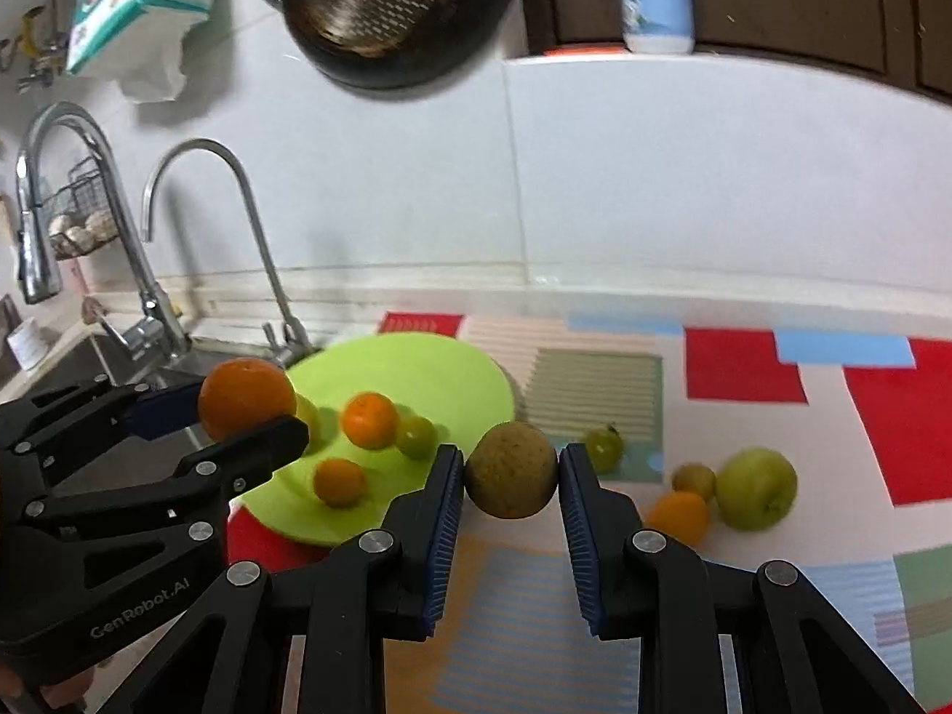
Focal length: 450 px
Question: To bring the small brownish fruit located at (694, 478) to the round brownish-yellow fruit located at (512, 470), is the motion to the right or to the left in the image?
Answer: left

Question: Relative to the small green fruit located at (604, 447), which way is the plate located at (446, 374) in the photo: right or left?
Answer: left

Question: If the robot picked up the green apple, which horizontal direction would it need to carry it to reach the small green fruit located at (604, 447)?
Answer: left

Question: When the small brownish fruit located at (694, 478) is the comparison point, does the plate located at (446, 374) sit closer to the camera or farther from it?
Answer: farther

Question: Is the round brownish-yellow fruit located at (512, 470) less than 0.5 in wide from edge to edge?
Answer: no

Question: Compared with the green apple, is the plate located at (446, 374) down or up in the picture?
Answer: up

